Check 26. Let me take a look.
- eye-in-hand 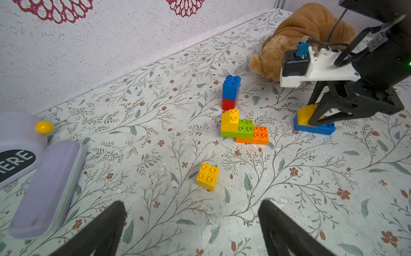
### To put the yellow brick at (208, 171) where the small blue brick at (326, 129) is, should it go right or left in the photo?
right

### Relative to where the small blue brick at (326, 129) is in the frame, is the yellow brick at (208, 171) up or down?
down

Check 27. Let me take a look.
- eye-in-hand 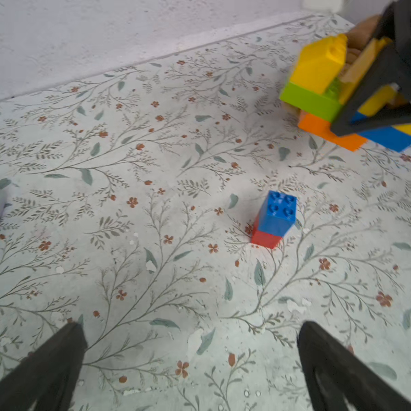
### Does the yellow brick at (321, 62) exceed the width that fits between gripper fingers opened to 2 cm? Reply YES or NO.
YES

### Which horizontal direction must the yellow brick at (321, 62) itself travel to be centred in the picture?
left

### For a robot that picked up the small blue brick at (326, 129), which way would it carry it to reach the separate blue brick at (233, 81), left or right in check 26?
left

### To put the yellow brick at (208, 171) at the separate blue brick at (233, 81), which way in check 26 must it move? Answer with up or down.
up

